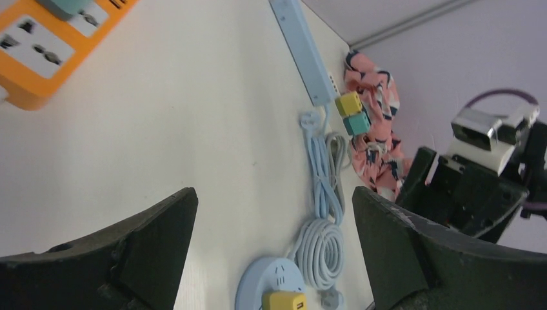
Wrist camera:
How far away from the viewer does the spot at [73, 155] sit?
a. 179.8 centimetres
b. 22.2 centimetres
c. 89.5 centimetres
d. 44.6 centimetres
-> b
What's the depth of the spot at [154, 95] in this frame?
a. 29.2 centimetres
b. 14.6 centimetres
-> a
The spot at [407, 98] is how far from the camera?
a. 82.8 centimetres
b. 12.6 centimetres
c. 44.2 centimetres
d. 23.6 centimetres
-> a
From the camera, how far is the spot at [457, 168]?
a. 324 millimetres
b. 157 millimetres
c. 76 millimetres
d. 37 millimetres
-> a
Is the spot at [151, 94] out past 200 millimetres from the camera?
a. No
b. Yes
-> b
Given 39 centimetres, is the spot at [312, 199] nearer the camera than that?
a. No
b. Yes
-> a
